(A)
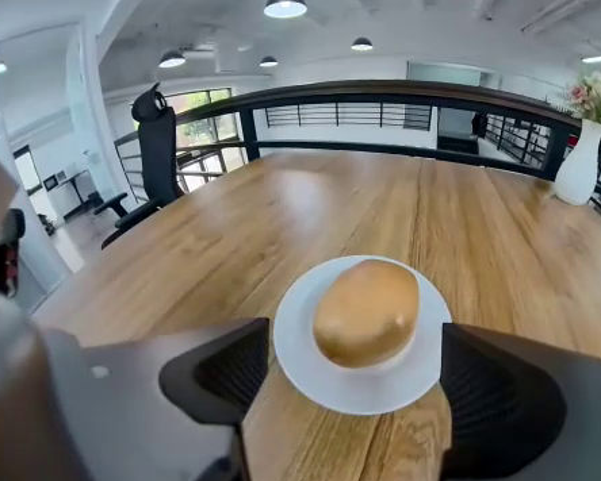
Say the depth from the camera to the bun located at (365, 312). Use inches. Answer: 4.8 inches
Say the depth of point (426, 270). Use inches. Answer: 7.9 inches
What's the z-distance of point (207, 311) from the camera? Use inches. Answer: 8.6 inches
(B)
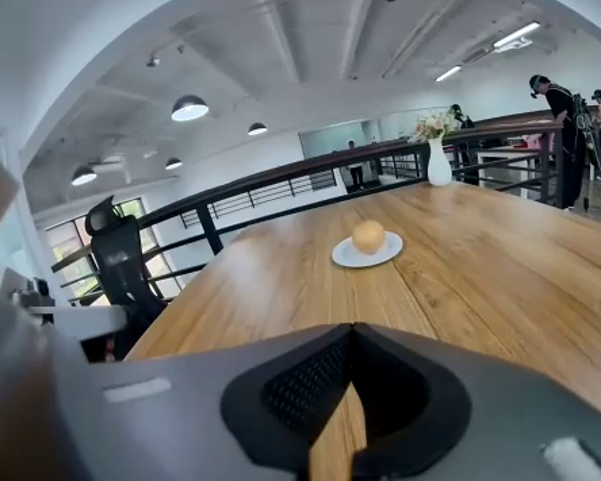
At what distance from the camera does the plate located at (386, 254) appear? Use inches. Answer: 14.9 inches
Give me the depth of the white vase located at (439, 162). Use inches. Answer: 26.7 inches
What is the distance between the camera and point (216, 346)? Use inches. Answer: 12.2 inches
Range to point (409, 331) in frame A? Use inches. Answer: 4.6 inches
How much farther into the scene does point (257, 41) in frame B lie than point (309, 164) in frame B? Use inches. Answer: 82.6 inches
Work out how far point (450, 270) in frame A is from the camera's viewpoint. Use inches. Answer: 7.6 inches
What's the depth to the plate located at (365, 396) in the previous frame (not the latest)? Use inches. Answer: 4.8 inches
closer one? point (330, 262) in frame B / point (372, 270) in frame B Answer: point (372, 270) in frame B
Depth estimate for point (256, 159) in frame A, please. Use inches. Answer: 25.9 inches
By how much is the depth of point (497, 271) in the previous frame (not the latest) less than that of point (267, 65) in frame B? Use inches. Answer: 152.0 inches
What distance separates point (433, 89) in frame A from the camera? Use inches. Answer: 17.1 inches
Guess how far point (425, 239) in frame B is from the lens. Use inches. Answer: 15.2 inches
